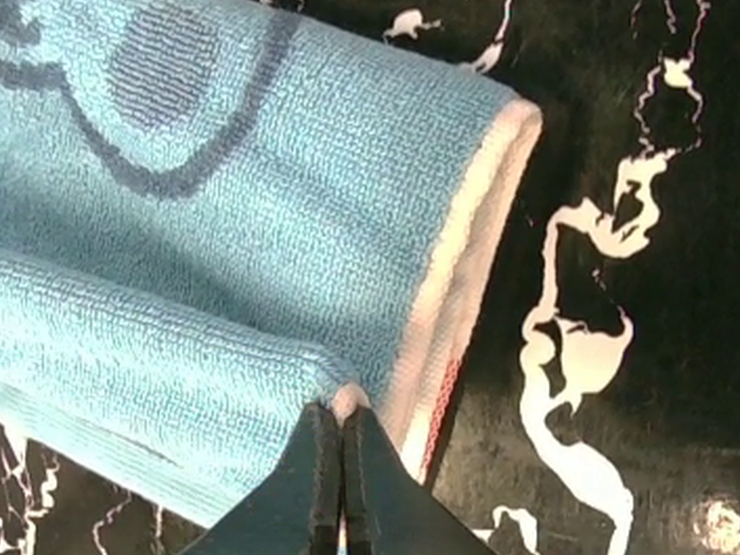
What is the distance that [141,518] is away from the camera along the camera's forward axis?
239mm

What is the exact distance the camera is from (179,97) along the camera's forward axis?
0.176 metres

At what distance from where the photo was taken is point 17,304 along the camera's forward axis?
6.60 inches

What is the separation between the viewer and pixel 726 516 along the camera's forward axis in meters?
0.171

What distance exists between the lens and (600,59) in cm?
16.5

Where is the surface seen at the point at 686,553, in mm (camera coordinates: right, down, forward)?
(69, 60, 175)

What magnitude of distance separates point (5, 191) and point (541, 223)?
0.419 ft

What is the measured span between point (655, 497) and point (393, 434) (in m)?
0.064

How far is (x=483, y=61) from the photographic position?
175 millimetres

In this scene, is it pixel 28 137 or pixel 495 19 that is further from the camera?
pixel 28 137

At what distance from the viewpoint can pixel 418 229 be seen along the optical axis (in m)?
0.155

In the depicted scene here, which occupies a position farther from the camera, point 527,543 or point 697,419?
point 527,543

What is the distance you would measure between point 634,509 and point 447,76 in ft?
0.332

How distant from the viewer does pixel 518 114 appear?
156 mm

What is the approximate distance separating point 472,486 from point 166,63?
0.118m

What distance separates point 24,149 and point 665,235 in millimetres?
148

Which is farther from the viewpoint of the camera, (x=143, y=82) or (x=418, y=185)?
(x=143, y=82)

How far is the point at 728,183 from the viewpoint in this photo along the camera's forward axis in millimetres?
160

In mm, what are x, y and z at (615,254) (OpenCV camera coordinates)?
(50, -5, 171)

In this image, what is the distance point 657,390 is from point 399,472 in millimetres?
86

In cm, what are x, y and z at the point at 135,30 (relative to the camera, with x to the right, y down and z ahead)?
(-5.1, -5.4, 18.0)
